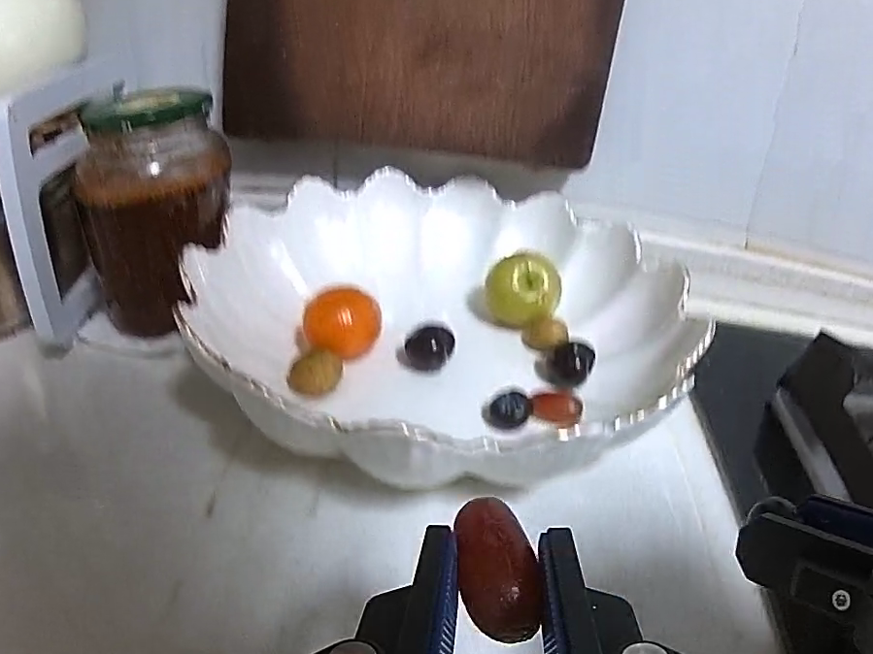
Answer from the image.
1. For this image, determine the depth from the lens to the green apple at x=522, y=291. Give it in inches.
That's 13.9 inches.
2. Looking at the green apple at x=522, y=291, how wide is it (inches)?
It's about 1.9 inches across.
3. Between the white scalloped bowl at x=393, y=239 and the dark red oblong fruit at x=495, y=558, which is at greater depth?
The white scalloped bowl is the more distant one.
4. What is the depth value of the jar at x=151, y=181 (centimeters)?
Depth: 27.3 centimeters.
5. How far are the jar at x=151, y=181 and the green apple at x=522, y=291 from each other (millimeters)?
Straight line: 227 millimeters.
